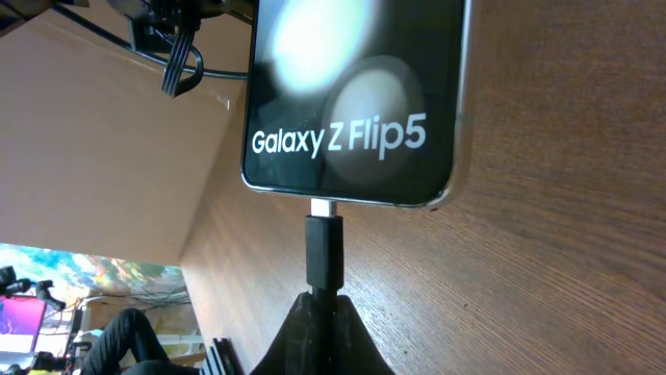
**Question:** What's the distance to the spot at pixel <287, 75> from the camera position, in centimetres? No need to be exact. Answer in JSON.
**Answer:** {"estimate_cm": 9}

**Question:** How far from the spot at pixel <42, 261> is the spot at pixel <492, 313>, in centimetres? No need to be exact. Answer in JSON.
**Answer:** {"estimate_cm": 251}

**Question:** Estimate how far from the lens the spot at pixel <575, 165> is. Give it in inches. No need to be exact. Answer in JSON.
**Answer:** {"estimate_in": 8}

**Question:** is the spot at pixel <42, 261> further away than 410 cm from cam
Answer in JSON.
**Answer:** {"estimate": false}

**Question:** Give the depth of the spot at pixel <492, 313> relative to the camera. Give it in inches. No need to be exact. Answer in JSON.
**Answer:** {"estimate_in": 9}

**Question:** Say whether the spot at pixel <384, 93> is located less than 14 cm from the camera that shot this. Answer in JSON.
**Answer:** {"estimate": true}

